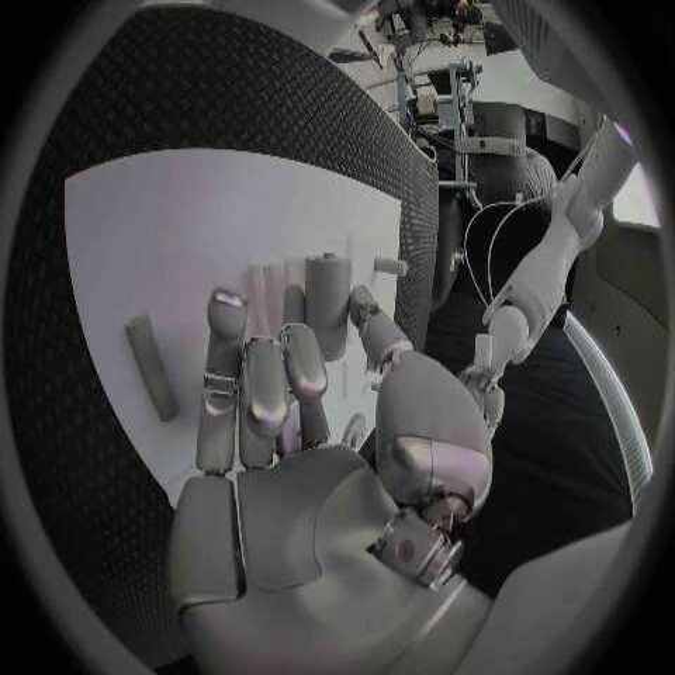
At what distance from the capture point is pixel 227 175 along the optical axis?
0.309ft

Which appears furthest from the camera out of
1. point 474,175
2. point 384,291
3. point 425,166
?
point 474,175

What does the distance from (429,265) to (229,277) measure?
1.882 feet

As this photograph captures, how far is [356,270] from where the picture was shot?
0.21 meters

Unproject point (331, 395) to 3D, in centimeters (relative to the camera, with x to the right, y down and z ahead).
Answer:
(-0.4, 6.3, 23.6)

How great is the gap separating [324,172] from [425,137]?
1315 mm

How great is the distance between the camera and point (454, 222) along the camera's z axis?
1057 mm

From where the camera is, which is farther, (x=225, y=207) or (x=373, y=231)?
(x=373, y=231)

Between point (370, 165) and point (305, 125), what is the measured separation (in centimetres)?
11.3

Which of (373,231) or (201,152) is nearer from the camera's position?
(201,152)

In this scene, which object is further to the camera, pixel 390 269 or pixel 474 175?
pixel 474 175

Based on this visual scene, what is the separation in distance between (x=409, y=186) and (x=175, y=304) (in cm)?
39.9

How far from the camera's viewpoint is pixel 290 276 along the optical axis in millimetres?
151

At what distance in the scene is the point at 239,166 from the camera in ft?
0.32

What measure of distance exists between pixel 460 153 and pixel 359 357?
44.65 inches

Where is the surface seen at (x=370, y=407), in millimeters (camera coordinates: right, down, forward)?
(70, 114, 354)

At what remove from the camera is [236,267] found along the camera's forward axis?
116 millimetres

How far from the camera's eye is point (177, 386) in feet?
0.32

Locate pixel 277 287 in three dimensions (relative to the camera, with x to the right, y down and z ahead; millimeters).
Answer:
(-45, -30, 144)

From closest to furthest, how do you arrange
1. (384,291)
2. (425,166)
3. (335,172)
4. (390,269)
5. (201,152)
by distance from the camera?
(201,152), (335,172), (390,269), (384,291), (425,166)

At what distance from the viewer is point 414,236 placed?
1.231ft

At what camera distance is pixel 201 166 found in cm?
8.0

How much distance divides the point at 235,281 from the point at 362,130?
212 mm
